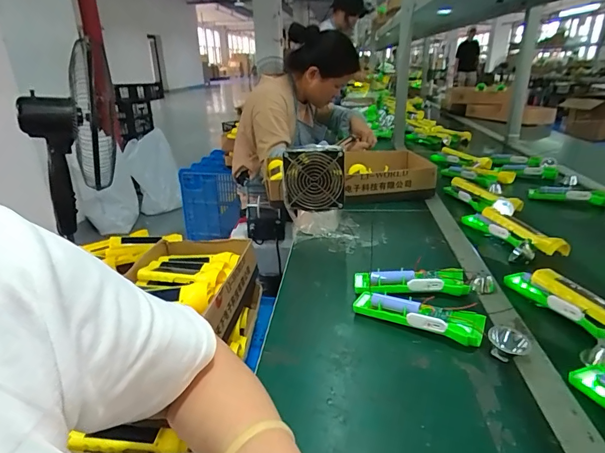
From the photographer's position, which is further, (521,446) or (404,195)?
(404,195)

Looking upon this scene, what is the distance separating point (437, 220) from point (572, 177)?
50.1 cm

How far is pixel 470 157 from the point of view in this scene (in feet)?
4.154

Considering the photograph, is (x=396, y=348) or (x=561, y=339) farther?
(x=561, y=339)

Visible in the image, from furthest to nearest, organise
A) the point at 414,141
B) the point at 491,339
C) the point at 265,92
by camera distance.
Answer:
1. the point at 414,141
2. the point at 265,92
3. the point at 491,339

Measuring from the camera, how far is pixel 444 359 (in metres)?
0.463

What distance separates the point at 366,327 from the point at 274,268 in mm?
669

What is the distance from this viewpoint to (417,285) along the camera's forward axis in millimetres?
571

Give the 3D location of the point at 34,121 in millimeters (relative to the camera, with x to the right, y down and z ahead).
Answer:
(-736, -287, 1087)

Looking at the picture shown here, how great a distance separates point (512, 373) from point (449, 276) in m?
0.171

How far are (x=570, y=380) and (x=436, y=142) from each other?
1320 millimetres

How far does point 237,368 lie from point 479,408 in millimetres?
248

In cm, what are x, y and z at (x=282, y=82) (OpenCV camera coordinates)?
(-6.9, -49.2, 134.7)

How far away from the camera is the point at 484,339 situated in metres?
0.477

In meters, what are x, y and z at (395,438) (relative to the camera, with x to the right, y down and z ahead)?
(0.087, 0.200, 0.372)

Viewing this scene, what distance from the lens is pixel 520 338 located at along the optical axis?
0.460 m

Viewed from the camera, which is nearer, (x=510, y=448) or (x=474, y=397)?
(x=510, y=448)

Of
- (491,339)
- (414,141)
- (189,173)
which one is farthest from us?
(189,173)

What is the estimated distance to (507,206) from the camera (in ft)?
2.868

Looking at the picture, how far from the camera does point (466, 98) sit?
216.4 cm

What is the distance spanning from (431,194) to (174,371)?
805 mm

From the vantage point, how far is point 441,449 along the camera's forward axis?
0.359 metres

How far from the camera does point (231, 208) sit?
2.027 m
